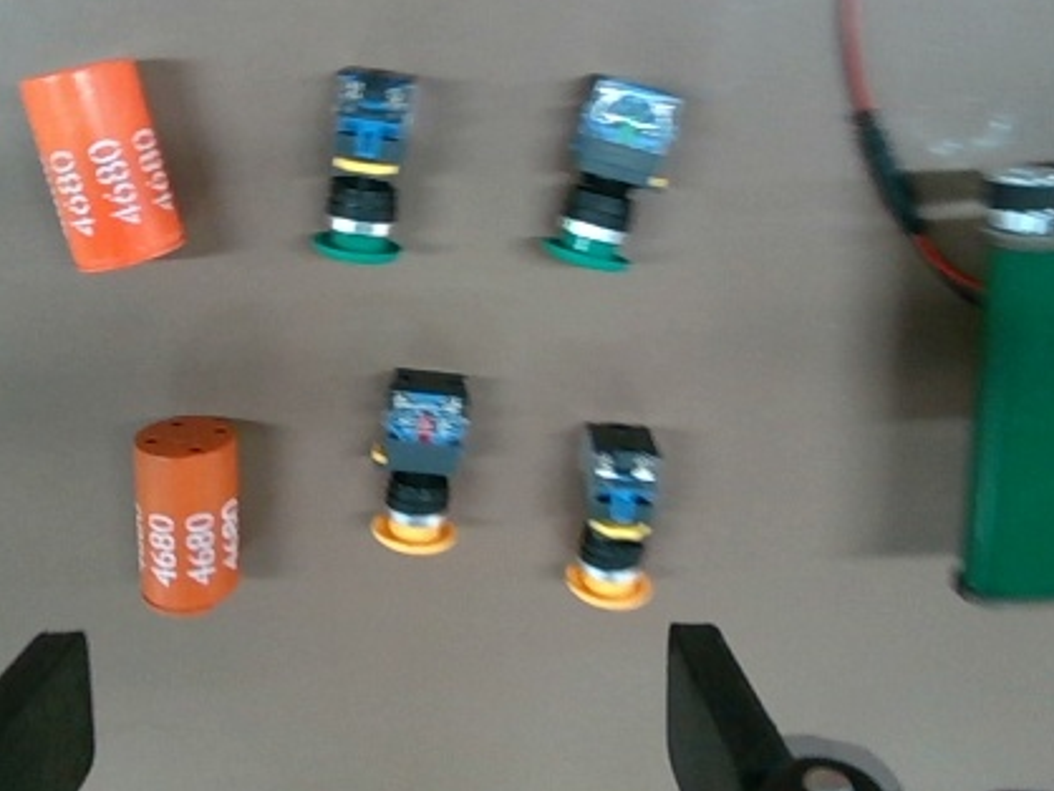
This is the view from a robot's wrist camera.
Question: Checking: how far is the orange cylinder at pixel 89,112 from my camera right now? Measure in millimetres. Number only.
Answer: 384

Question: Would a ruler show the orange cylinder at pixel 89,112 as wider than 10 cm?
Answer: No

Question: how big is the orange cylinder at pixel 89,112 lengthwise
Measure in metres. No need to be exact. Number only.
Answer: 0.08

